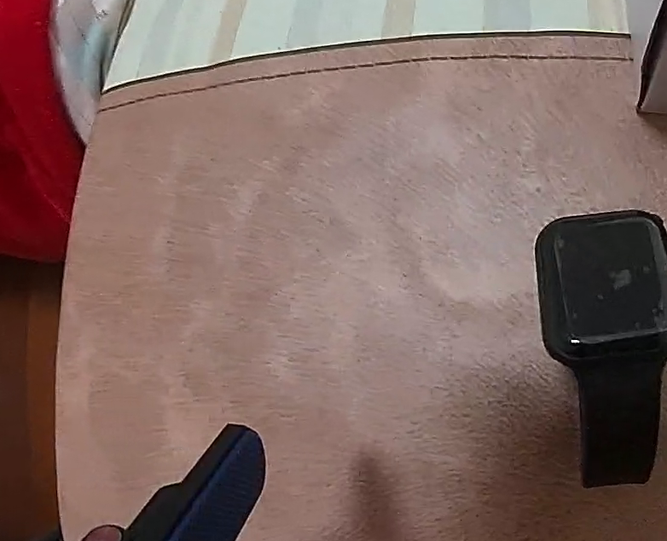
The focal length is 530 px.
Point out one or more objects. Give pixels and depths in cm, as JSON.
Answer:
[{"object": "pink mat", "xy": [331, 296], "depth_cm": 18.1}, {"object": "black smartwatch", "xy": [606, 309], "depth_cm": 10.4}]

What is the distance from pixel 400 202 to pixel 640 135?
0.085m

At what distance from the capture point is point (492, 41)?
0.571 feet

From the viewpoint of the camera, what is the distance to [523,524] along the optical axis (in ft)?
0.473

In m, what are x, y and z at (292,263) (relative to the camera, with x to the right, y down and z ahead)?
(-0.015, -0.002, 0.189)

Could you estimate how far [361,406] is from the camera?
0.560 feet

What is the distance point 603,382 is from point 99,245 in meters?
0.217

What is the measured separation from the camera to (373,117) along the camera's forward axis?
18.6cm

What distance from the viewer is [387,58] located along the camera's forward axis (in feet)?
0.619

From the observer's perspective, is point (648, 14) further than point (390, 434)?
No

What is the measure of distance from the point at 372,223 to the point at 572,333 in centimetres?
8.8

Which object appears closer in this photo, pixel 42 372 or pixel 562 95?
pixel 562 95

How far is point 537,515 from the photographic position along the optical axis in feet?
0.469

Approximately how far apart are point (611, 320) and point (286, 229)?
0.122 meters

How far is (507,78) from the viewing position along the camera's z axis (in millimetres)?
169

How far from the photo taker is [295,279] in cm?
18.7

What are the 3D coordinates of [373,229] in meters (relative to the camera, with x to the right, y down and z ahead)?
(0.013, -0.014, 0.179)

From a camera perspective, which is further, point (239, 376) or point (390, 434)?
point (239, 376)
